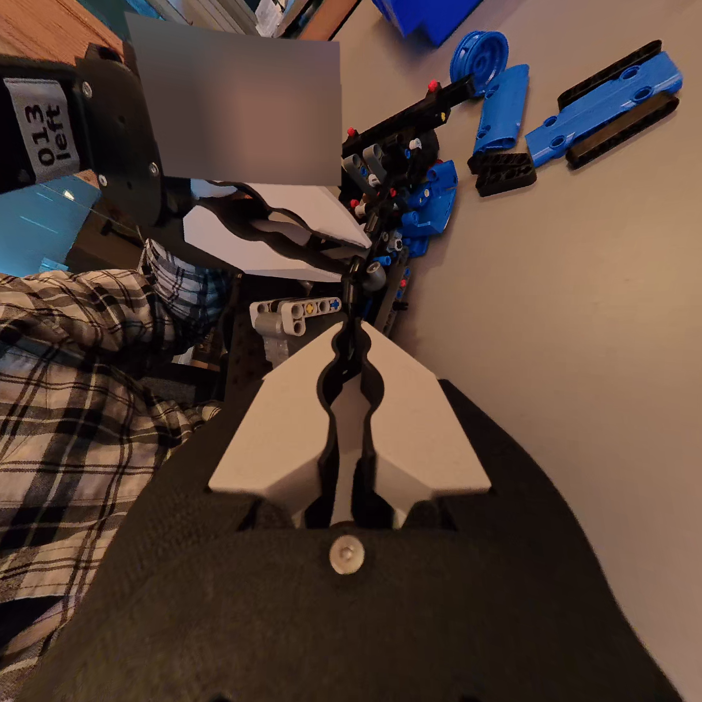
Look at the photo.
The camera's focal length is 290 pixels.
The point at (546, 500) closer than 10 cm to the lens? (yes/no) yes
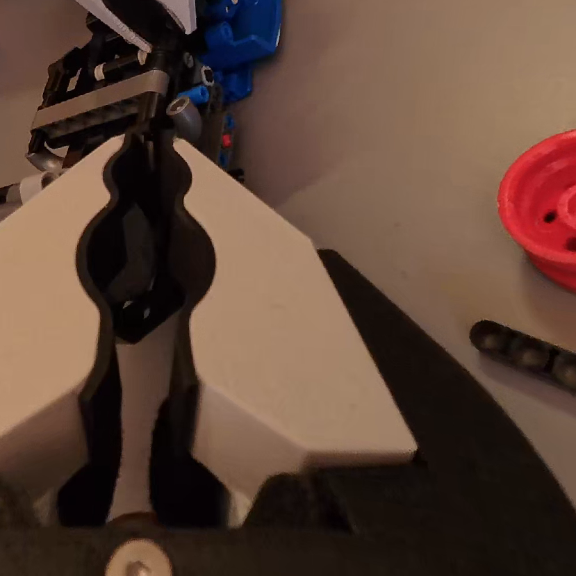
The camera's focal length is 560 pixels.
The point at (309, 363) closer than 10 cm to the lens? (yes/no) yes
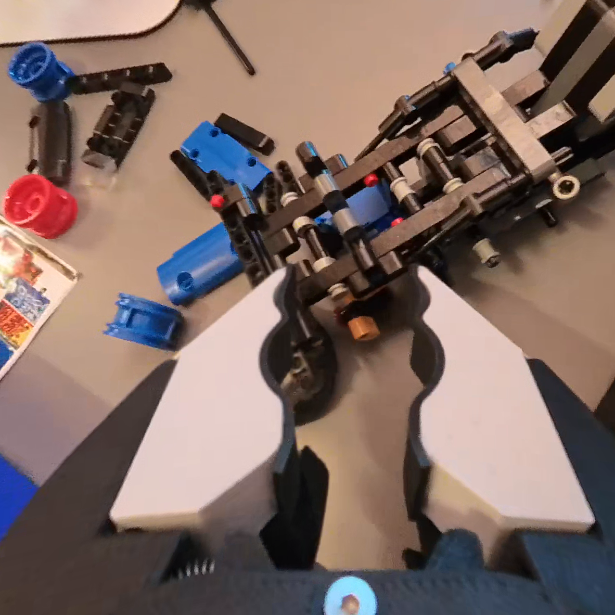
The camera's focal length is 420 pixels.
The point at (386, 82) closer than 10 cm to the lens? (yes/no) no
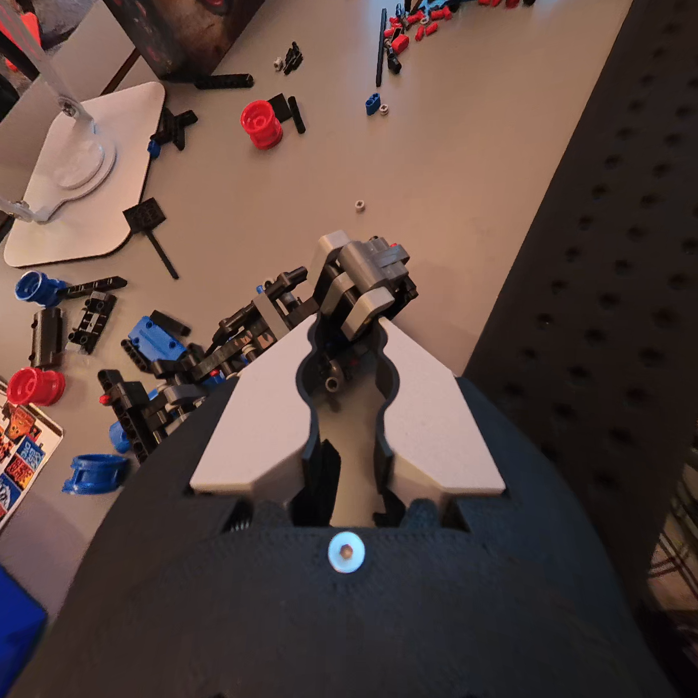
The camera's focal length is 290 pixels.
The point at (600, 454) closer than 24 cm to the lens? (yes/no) yes
